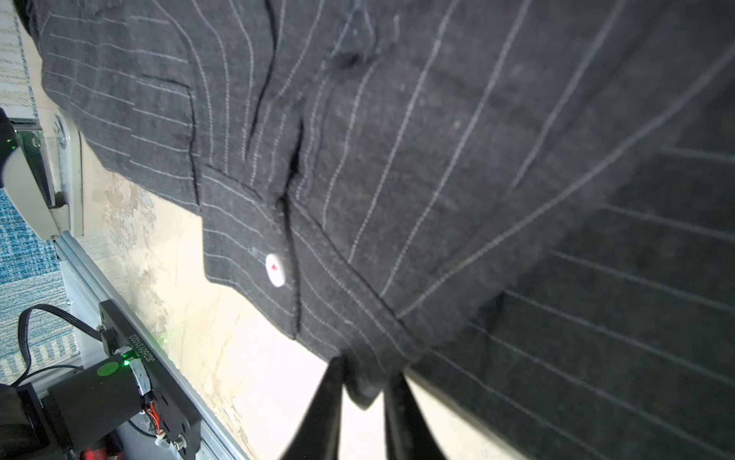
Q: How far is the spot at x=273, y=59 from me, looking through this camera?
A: 3.1 inches
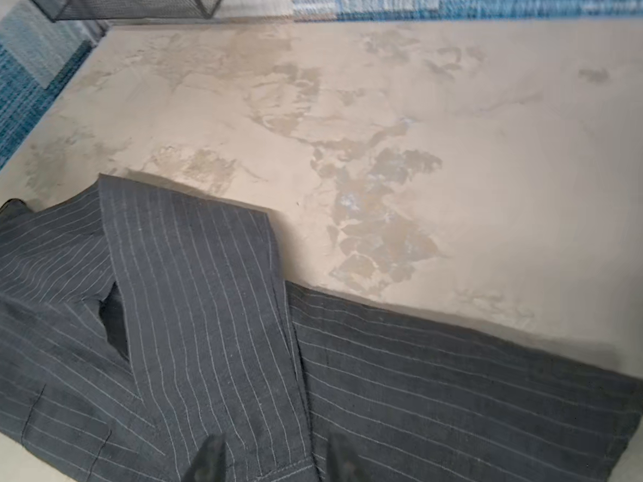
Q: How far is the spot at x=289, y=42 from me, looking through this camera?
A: 19.7 inches
